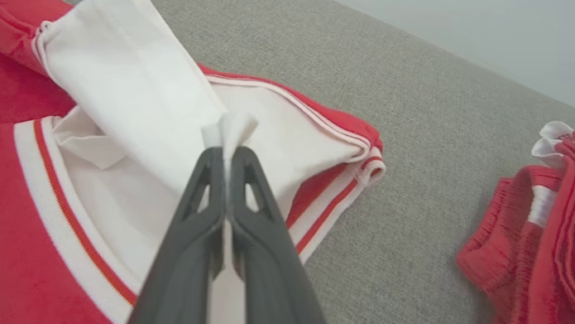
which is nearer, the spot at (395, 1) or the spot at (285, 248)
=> The spot at (285, 248).
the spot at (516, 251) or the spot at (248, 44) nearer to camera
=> The spot at (516, 251).
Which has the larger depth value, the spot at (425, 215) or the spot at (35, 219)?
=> The spot at (425, 215).
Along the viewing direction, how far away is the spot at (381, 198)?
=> 0.228 m.
